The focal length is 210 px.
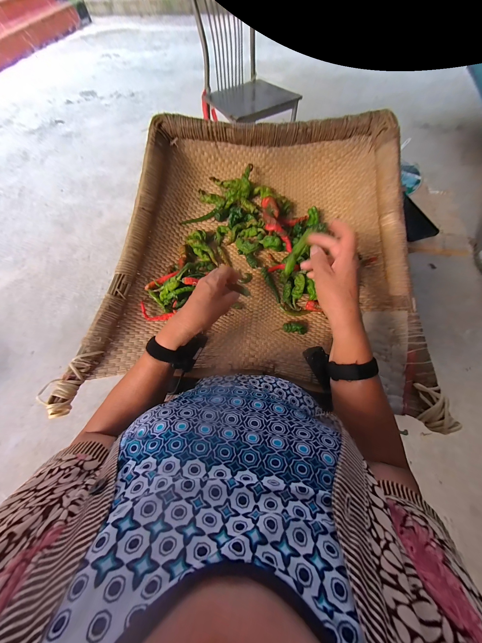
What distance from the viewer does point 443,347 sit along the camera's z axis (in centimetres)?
91.4

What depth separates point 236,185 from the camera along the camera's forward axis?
0.56 meters

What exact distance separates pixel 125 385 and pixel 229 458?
0.620 feet

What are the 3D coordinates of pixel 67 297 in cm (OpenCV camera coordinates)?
(-85.4, -11.9, 102.5)

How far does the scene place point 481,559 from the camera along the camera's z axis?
614mm

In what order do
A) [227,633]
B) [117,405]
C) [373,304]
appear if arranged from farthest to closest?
[373,304] → [117,405] → [227,633]

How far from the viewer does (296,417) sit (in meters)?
0.26

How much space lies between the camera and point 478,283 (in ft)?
3.18

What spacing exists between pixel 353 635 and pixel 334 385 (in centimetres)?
22.5

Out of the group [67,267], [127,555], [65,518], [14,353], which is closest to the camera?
[127,555]

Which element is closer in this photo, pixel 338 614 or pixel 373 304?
pixel 338 614

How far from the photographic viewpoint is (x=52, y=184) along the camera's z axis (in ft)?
4.73

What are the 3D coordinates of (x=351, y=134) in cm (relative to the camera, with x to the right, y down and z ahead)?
(25.8, -43.6, 48.6)

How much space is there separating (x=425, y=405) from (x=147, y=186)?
72.0 cm

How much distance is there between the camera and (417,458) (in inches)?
27.97

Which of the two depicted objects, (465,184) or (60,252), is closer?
(60,252)

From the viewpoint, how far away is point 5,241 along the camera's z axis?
48.17 inches

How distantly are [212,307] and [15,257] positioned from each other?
1501mm

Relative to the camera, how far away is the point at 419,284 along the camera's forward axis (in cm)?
104.5

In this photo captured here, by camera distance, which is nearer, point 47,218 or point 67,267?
point 67,267

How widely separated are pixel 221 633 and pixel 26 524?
16.0 cm

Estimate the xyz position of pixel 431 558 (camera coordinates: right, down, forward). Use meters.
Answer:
(0.151, 0.188, 0.165)

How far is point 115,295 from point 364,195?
0.61m
